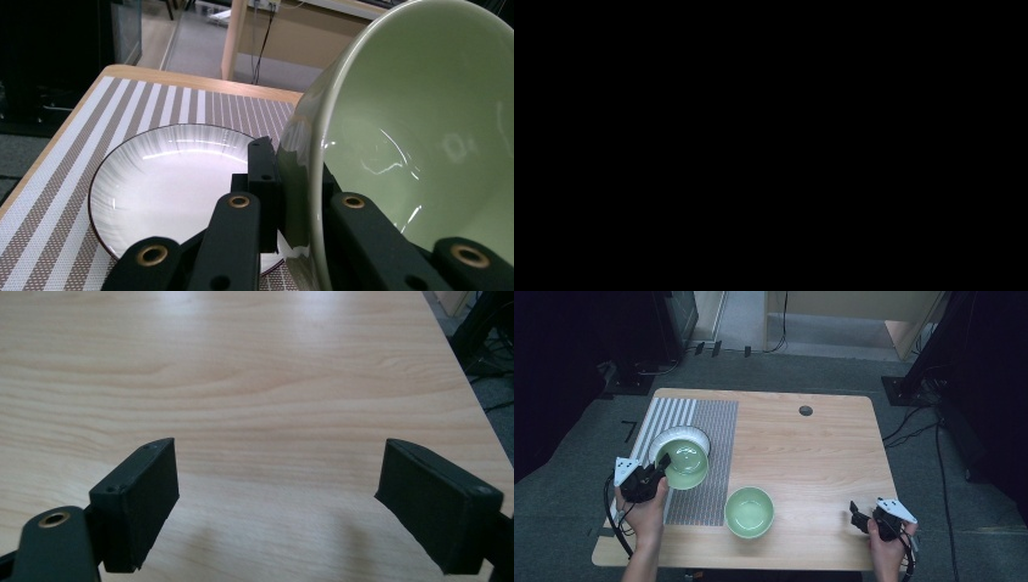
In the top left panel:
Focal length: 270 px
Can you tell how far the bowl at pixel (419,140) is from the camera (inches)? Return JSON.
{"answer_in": 6.5}
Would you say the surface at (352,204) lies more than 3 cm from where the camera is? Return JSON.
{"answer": true}
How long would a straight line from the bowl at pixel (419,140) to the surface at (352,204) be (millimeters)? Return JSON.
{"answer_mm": 122}
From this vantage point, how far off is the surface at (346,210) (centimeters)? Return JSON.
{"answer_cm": 6.7}
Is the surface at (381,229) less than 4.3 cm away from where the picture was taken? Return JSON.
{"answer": false}
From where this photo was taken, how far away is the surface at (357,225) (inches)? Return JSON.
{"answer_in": 2.4}
